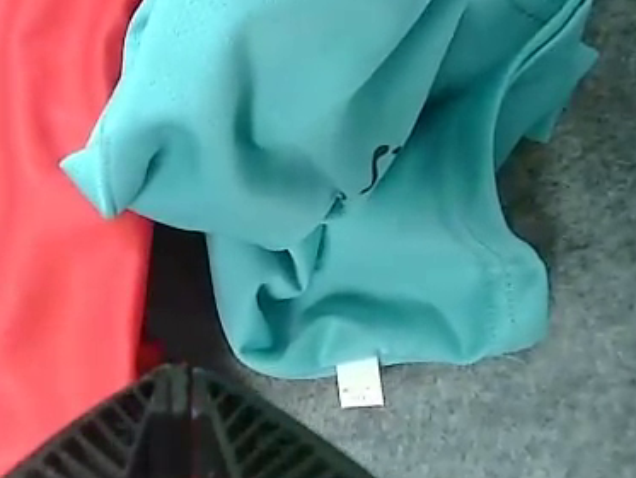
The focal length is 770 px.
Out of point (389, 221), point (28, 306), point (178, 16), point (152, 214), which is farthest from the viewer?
point (389, 221)

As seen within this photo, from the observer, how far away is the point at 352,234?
24.1 cm

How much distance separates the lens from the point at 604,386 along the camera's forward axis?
26.0 centimetres

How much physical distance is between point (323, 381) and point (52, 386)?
0.09 metres

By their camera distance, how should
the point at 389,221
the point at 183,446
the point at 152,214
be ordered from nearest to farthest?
the point at 183,446
the point at 152,214
the point at 389,221

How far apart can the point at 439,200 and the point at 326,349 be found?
0.209 feet

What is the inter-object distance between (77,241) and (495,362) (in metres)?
0.14

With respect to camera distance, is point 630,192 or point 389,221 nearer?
point 389,221

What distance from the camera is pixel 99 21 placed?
0.677 ft

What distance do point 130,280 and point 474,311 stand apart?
0.11 m

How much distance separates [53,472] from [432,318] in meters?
0.17

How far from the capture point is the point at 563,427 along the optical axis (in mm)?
261

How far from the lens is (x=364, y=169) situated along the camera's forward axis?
0.18 meters

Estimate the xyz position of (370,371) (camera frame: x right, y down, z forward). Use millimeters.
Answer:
(17, 42, 247)

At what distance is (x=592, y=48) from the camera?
0.824 ft

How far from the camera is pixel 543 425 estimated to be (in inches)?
10.30

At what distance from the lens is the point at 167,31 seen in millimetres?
145

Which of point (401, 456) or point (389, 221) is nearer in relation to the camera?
point (389, 221)

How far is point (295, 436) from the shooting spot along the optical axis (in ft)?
0.36

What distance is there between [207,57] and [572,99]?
14.7cm

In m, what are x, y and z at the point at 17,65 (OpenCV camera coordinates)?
(-0.084, -0.049, 0.210)

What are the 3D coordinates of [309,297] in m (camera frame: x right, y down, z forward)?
(-0.003, 0.019, 0.252)

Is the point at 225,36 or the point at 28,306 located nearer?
the point at 225,36
